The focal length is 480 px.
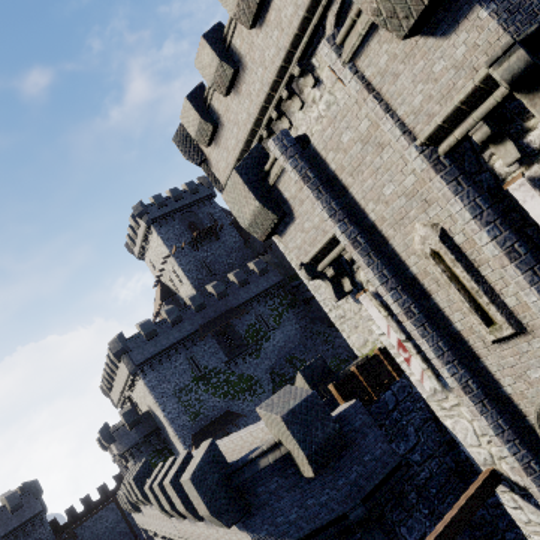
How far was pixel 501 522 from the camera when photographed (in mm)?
14812

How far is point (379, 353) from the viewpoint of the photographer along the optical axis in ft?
55.0

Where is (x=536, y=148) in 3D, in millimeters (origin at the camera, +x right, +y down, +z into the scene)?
(4201, -1922, 7802)

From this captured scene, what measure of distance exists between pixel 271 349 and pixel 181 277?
608 inches

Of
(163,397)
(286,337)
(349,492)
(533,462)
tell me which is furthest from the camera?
(286,337)

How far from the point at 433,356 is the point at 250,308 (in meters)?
43.4

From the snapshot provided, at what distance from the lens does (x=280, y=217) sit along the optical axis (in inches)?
494

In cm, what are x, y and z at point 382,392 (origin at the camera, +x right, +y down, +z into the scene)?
(370, 410, 1623)

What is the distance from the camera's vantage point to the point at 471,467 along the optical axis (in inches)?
618

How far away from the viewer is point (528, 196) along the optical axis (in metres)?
7.94

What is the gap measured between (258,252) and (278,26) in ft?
158

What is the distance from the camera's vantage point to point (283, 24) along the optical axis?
14582 mm

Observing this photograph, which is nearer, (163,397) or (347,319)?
(347,319)

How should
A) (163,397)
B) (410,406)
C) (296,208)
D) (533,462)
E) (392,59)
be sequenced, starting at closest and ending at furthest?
1. (392,59)
2. (533,462)
3. (296,208)
4. (410,406)
5. (163,397)

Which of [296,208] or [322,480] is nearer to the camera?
[296,208]

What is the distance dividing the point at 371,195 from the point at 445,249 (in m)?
2.03

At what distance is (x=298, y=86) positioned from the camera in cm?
1574

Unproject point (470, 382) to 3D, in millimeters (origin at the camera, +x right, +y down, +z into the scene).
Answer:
(4243, 2391, 10451)

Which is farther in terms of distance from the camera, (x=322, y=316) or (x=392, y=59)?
(x=322, y=316)

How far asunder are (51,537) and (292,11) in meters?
55.4

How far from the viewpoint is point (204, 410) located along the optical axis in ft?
155

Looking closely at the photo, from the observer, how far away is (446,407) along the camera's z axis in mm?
11986

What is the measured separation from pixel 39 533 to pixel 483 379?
5380 centimetres
